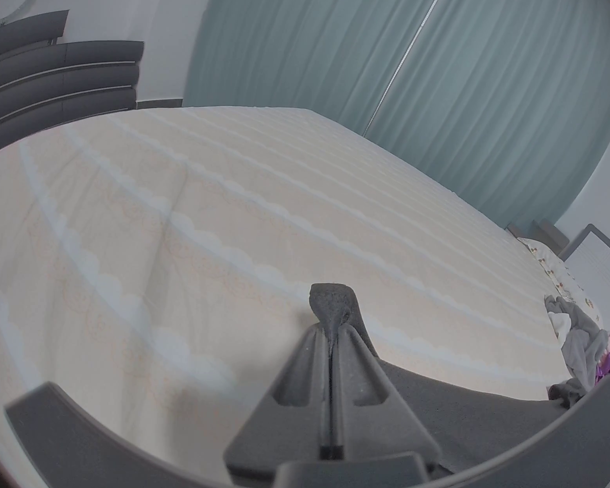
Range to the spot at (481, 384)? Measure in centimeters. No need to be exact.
Around 13 cm.
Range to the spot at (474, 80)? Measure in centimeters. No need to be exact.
Around 72 cm.
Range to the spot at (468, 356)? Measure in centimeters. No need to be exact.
Around 15 cm.
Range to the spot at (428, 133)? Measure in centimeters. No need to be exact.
Around 102 cm.
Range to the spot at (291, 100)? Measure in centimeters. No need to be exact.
Around 124 cm.
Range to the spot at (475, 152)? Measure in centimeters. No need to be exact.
Around 95 cm.
